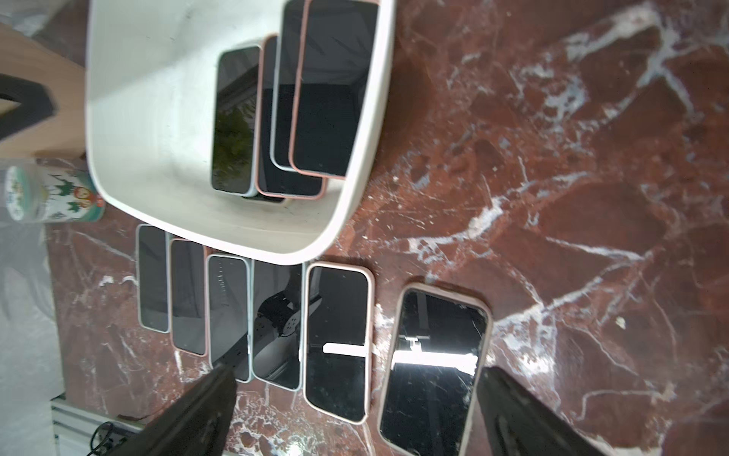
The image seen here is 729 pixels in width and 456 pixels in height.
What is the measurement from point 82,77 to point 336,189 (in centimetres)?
49.9

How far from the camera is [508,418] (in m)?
0.079

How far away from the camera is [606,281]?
0.625 ft

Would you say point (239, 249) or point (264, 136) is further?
point (264, 136)

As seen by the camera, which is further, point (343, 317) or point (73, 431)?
point (73, 431)

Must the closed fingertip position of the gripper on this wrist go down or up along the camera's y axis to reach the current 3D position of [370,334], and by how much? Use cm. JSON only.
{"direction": "down", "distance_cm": 4.8}

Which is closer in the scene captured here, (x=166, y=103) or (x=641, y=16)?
(x=641, y=16)

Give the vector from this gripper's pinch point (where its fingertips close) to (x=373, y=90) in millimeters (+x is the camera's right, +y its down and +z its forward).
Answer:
(11, -135, 72)

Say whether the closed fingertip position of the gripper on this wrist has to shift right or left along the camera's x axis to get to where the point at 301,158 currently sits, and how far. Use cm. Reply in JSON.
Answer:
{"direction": "left", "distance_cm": 5.1}

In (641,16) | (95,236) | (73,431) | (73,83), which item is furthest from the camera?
(73,431)

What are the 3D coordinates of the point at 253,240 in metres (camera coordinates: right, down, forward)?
(-0.094, 0.009, 0.236)

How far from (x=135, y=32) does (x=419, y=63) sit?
0.357 m

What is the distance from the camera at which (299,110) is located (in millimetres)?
234

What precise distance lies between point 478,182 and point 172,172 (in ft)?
1.293

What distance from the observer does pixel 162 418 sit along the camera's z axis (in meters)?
0.068

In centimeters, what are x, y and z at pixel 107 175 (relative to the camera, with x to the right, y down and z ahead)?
(-30.3, -6.2, 31.3)

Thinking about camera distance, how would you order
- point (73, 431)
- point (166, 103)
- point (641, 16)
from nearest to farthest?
point (641, 16) < point (166, 103) < point (73, 431)

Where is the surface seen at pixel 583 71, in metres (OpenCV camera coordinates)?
(0.168, -0.109, 0.189)

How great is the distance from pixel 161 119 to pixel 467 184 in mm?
414

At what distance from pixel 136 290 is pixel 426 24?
53.7cm

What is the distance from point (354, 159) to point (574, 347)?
0.217 metres

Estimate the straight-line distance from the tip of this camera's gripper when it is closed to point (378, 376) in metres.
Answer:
0.199

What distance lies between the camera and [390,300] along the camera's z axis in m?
0.258

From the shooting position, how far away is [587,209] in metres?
0.193

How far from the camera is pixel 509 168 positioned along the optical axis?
21.1 centimetres

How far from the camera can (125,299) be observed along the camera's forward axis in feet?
1.429

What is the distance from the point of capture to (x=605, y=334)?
0.192 m
